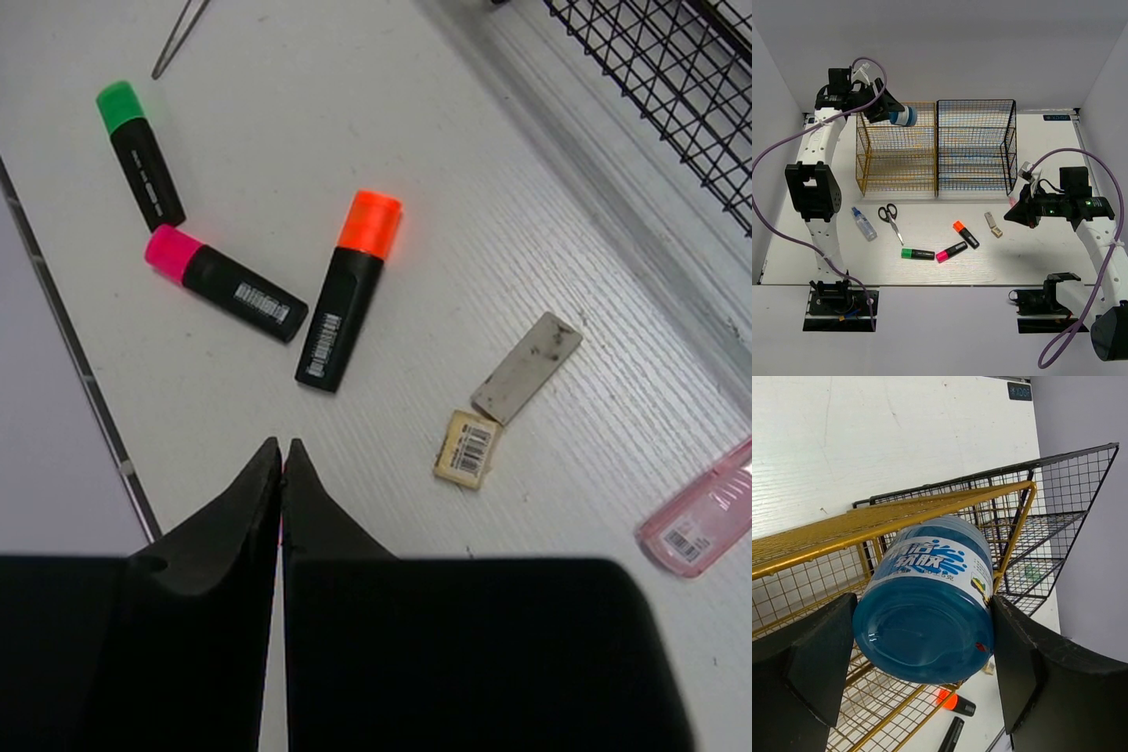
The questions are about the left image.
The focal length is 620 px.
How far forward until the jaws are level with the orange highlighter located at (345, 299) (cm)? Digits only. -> 15
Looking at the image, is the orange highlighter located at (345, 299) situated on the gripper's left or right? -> right
